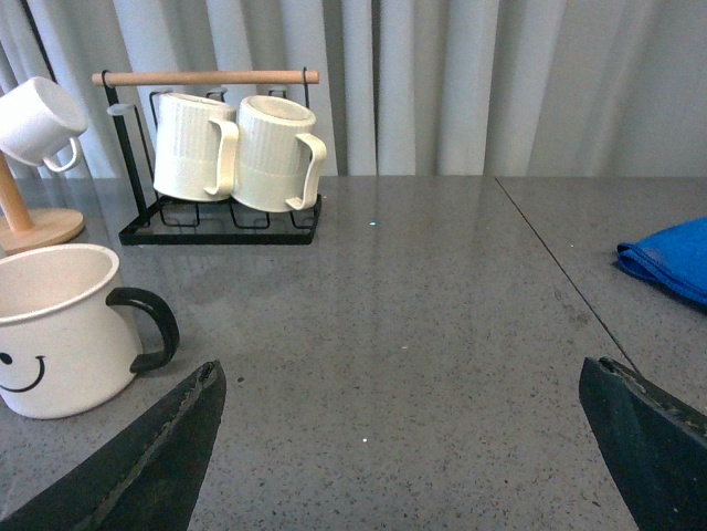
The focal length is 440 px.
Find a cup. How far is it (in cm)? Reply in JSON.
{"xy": [70, 340], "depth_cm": 26.3}
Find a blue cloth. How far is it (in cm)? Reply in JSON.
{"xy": [671, 257], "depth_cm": 40.0}
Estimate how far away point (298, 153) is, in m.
0.434
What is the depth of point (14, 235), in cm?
52.2
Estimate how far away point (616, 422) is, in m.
0.087
